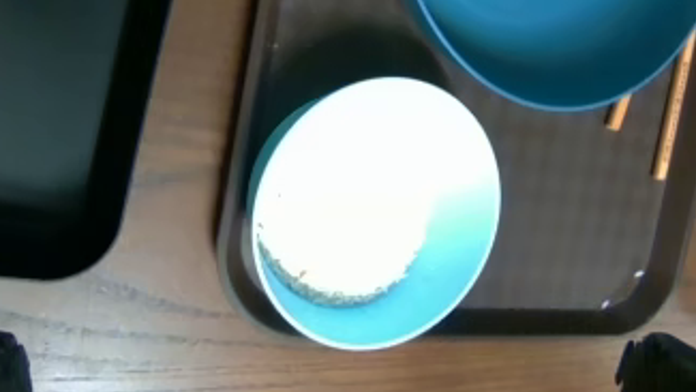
From where this photo was taken, how far away is point (437,118)? (Unit: mm) Answer in JSON. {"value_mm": 310}
So how far is point (425,112) from point (157,196)? (Unit: mm) Answer in JSON. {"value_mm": 123}
Is point (611,313) farther from the camera than point (478,198), or is it the other way around? Answer in JSON. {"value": "point (611,313)"}
Give the depth of point (99,185) relative to the camera. (Unit: mm) Answer in JSON. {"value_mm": 286}
How far apart, point to point, are point (99,185) and point (611,313)? (Unit: mm) Answer in JSON. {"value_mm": 317}
